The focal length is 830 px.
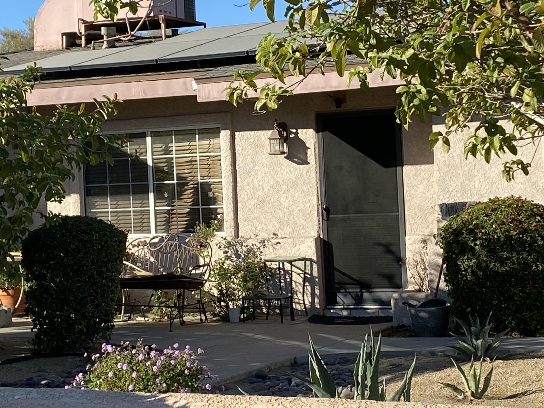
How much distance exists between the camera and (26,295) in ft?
26.1

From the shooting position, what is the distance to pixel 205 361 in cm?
753

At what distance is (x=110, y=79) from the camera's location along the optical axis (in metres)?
10.1

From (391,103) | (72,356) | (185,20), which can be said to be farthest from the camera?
(185,20)

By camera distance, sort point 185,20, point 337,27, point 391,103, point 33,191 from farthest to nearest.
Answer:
1. point 185,20
2. point 391,103
3. point 33,191
4. point 337,27

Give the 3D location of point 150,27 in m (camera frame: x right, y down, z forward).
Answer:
(-2.15, -3.13, 14.69)

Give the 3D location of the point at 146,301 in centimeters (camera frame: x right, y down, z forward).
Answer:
(-166, 128, 1102)

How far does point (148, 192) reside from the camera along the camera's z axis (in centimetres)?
1127

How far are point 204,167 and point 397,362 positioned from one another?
4835 mm

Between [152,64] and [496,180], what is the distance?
14.8 ft

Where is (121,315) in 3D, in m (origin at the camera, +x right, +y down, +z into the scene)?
(-1.94, 1.44, 10.83)

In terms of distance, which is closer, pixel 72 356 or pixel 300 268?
pixel 72 356

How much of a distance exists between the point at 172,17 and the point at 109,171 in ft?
11.8

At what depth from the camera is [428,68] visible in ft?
12.1

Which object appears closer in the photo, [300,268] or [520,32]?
[520,32]

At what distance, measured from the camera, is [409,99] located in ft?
12.9

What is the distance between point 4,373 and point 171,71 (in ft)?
15.4

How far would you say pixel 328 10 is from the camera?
4.99 m

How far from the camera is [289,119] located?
10534mm

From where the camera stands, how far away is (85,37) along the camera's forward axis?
45.3 feet

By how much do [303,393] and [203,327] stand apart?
3780mm

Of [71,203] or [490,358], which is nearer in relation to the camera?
[490,358]

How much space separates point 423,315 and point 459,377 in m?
2.27
